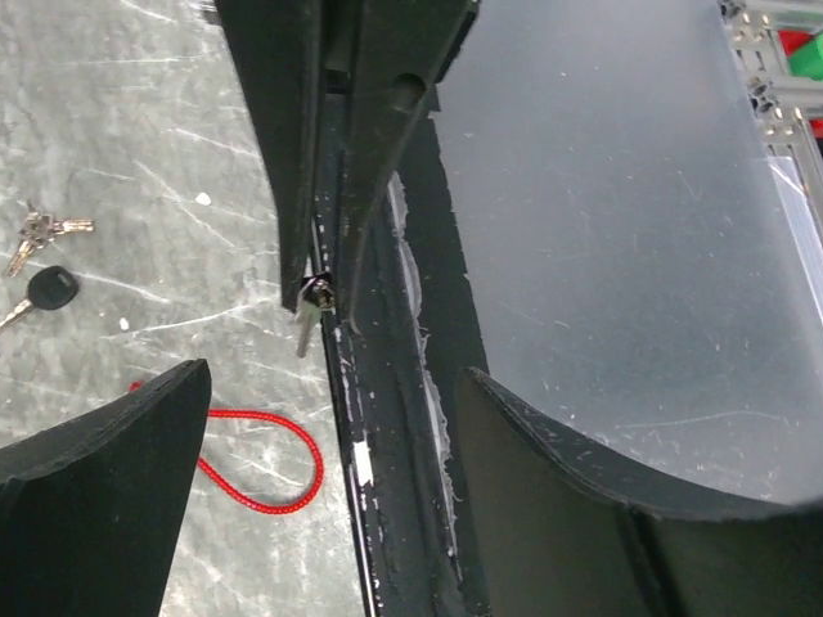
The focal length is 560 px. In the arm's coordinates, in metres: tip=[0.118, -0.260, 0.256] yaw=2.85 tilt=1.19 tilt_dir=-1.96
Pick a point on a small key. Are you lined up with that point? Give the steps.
Small key: pixel (50, 288)
Where the gripper would land if lowered vertically: (258, 435)
Gap right in the image ≈ -0.141 m
Gap up in the image ≈ 0.088 m
Image right, in the arm's axes = (cos(yaw), sin(yaw)) = (cos(2.85), sin(2.85)) = (-0.958, 0.287)
Image up, in the arm's axes = (-sin(yaw), cos(yaw)) = (-0.287, -0.958)
Move = gap right * image right + gap up * image up = -0.141 * (-0.958, 0.287) + 0.088 * (-0.287, -0.958) = (0.110, -0.125) m
New position = tip + move = (0.118, -0.260) + (0.110, -0.125) = (0.228, -0.385) m
Length of the move = sqrt(0.110^2 + (-0.125)^2) = 0.167 m
Lined up (within 0.02 m)? 0.167 >= 0.02, so no
